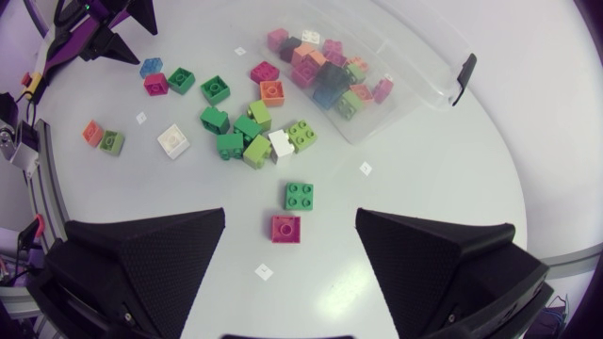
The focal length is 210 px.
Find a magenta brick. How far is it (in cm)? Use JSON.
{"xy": [285, 222], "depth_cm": 24.3}
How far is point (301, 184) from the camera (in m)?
0.254
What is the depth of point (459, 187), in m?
0.315
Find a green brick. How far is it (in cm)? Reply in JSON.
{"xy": [300, 191], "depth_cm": 25.0}
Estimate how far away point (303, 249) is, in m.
0.247
